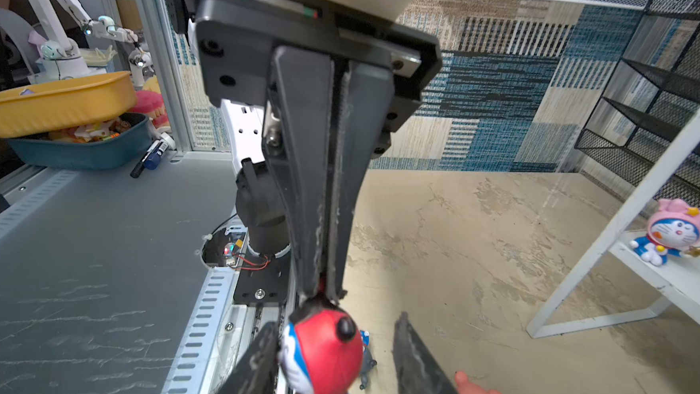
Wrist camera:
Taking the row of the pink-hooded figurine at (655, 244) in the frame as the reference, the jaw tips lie below it.
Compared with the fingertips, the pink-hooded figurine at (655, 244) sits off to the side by 27.0 cm right.
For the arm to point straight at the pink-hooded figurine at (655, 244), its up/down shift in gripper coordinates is 5.5 cm down.
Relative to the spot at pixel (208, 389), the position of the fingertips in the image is higher.
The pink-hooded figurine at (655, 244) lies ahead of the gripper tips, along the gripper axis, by 11.6 cm.
